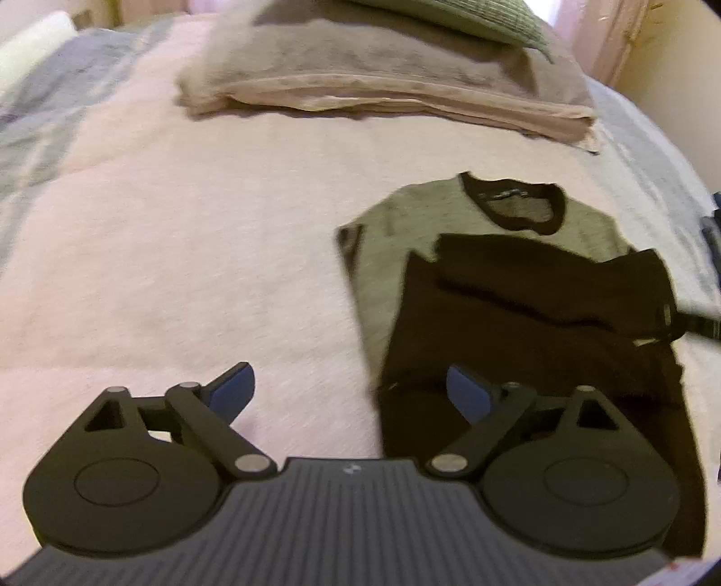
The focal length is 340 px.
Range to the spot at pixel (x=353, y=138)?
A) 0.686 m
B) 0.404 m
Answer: B
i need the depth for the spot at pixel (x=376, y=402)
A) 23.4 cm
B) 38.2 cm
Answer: A
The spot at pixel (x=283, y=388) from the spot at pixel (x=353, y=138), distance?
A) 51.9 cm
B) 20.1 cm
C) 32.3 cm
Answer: C
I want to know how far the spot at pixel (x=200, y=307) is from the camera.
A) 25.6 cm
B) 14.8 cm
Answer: A
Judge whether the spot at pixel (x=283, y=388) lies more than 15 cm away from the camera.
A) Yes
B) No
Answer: A
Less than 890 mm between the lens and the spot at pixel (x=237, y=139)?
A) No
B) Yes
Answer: B
